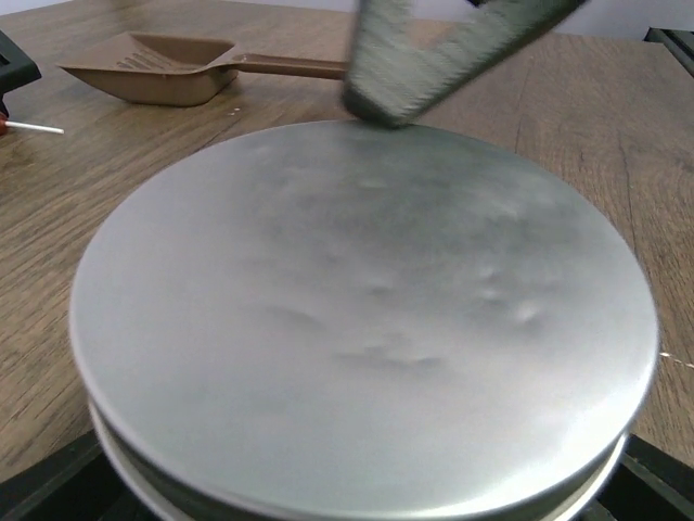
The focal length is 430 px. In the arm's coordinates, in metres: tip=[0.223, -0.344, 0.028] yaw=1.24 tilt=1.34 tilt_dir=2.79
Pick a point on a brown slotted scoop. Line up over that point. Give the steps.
Brown slotted scoop: at (116, 71)
Going straight down, the gripper lands at: (354, 419)
Error right in the picture ≈ -0.146 m
Error up in the picture ≈ 0.227 m
Picture right, in the arm's axes = (cos(yaw), sin(yaw)) = (cos(1.24), sin(1.24)) = (0.325, 0.946)
Picture up, in the arm's axes = (-sin(yaw), cos(yaw)) = (-0.946, 0.325)
Move = error right × picture right + error up × picture up = -0.146 × (0.325, 0.946) + 0.227 × (-0.946, 0.325) = (-0.262, -0.064) m
Target = tip + move = (0.223, -0.344) + (-0.262, -0.064) = (-0.039, -0.408) m
Distance to move = √((-0.262)² + (-0.064)²) = 0.270 m
Lined up to begin with (within 0.02 m)? 0.270 ≥ 0.02, so no
